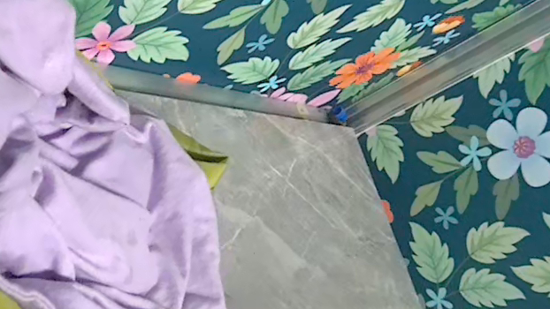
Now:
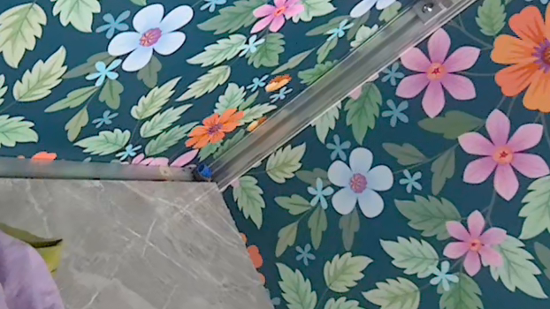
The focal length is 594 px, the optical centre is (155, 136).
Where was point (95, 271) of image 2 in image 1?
[239, 206]
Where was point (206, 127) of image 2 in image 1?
[356, 66]
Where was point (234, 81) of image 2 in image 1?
[404, 16]
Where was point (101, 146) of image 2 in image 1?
[246, 74]
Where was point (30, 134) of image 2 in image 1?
[181, 51]
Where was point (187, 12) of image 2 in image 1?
out of view
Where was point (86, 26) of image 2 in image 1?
out of view
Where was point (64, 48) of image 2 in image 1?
out of view
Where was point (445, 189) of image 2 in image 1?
out of view
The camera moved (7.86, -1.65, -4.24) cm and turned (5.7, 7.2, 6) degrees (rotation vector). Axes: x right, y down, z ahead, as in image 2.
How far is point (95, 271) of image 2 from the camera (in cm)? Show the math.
In image 1: (239, 206)
Lens distortion: small, but non-square pixels can throw off triangulation
Estimated depth ≈ 60.7 cm
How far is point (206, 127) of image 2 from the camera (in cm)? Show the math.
In image 1: (356, 66)
Lens distortion: small
Without the rotation = (356, 66) rotated by (-5.7, -7.2, -6) degrees = (270, 111)
Disparity in x = 270 - 206 = 64 px
Pixels from centre = 270 - 155 = 115 px
Depth = (focal length · move right - pixels from centre · move ahead) / disparity = (594 · 7.86 - 115 · (-4.24)) / 64 = (4668.84 - (-487.6)) / 64 = 5156.44 / 64 = 80.6 cm
